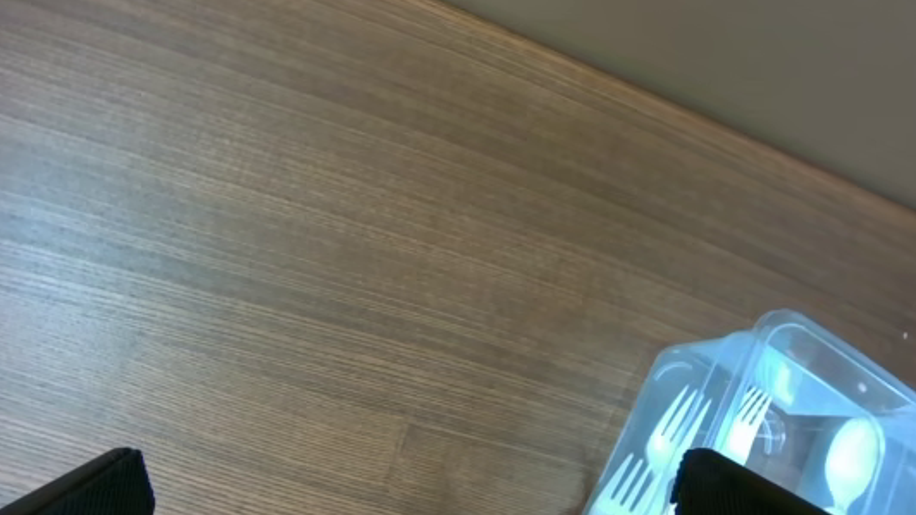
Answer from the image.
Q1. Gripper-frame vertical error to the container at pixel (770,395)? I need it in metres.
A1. down: 0.170 metres

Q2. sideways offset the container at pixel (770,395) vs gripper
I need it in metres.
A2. right: 0.245 metres

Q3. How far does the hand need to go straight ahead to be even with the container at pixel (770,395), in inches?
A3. 9.5 inches

